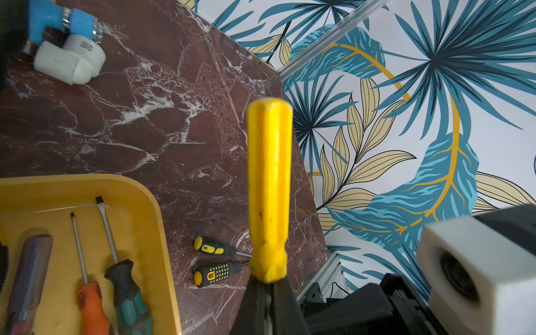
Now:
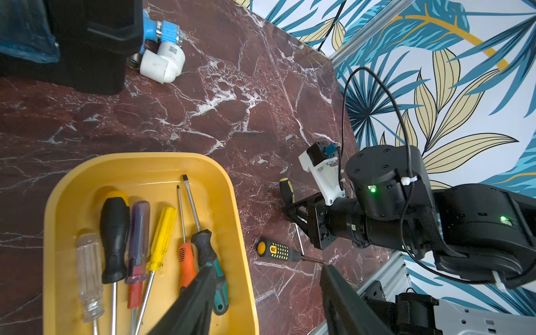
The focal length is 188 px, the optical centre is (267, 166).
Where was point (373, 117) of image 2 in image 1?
[315, 130]
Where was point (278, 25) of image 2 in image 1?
[226, 32]
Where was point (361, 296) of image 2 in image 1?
[300, 301]
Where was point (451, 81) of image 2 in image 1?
[373, 106]
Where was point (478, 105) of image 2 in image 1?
[391, 127]
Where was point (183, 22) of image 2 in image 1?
[107, 13]
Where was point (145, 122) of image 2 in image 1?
[40, 132]
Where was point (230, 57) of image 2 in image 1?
[168, 60]
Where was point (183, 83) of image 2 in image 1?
[103, 85]
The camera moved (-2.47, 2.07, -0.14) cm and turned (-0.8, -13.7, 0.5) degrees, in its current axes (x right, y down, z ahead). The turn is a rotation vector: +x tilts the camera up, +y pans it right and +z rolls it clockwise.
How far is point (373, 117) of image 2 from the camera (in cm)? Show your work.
In image 1: (315, 130)
Lens distortion: small
Corrected for the turn = (315, 130) rotated by (0.8, 13.7, -0.5) degrees = (367, 123)
Parallax in x = 367 - 373 = -6 px, too small to triangulate
Estimated depth ≈ 70.6 cm
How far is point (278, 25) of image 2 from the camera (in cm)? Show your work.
In image 1: (226, 32)
Lens distortion: small, but non-square pixels can throw off triangulation
Estimated depth ≈ 60.0 cm
